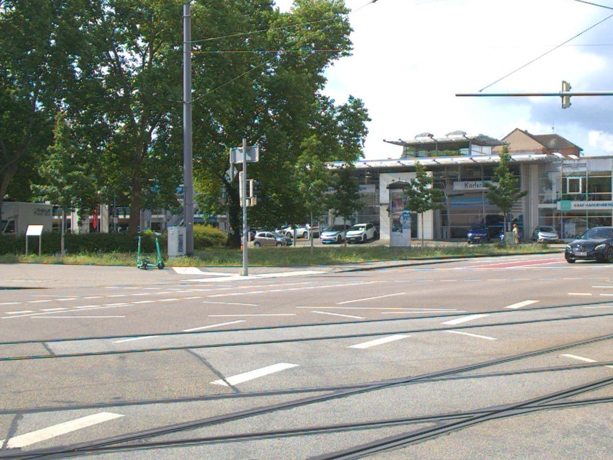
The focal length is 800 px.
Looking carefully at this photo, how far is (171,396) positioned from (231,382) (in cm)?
72

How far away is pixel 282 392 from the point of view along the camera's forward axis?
7.41 metres

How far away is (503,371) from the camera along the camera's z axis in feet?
27.7

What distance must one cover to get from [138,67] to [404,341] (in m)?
41.2

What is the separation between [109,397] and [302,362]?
235 centimetres

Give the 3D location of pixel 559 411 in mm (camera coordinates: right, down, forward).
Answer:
(2049, 1404, 6456)

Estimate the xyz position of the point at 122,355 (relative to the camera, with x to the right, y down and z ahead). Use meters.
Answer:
(-2.25, 1.47, 9.85)

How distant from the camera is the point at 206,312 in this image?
14.3 meters

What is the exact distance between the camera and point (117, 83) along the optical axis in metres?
44.8

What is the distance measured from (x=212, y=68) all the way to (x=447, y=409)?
40265mm

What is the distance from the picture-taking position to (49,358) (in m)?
9.66

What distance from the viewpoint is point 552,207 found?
73.3m

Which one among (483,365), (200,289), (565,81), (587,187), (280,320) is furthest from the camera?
(587,187)

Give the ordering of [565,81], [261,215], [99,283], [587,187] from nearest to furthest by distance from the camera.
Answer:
[99,283], [565,81], [261,215], [587,187]

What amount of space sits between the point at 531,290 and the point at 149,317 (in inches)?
359

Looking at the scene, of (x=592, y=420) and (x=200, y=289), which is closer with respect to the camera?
(x=592, y=420)

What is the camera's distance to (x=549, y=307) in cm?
1500

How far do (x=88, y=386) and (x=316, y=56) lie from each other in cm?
4890

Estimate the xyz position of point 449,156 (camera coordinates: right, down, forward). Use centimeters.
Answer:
(1324, -649, 7396)

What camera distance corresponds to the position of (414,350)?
388 inches

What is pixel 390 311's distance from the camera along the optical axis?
1429 cm

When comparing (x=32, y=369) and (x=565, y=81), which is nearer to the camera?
(x=32, y=369)
